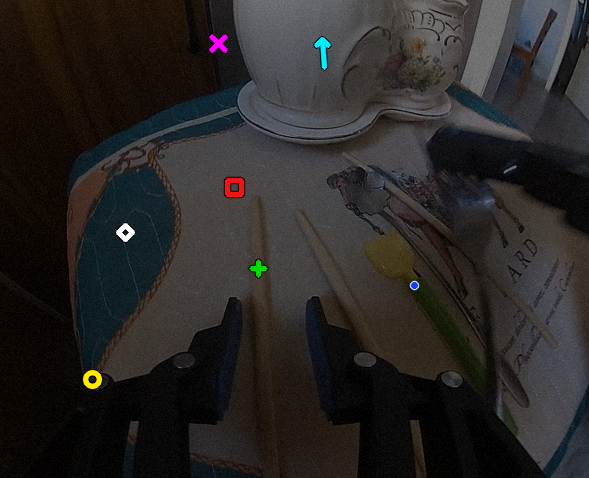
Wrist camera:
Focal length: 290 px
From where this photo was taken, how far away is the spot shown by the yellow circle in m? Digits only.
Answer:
0.059
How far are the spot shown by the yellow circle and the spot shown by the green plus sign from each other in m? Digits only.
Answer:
0.093
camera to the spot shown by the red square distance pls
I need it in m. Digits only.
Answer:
0.167
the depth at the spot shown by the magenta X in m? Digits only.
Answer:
0.319
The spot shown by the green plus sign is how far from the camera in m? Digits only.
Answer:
0.139
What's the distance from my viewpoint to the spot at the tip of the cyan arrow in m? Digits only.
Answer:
0.113
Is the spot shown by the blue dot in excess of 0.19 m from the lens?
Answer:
no
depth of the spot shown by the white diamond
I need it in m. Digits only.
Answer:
0.143
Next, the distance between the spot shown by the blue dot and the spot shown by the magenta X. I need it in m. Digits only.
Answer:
0.381
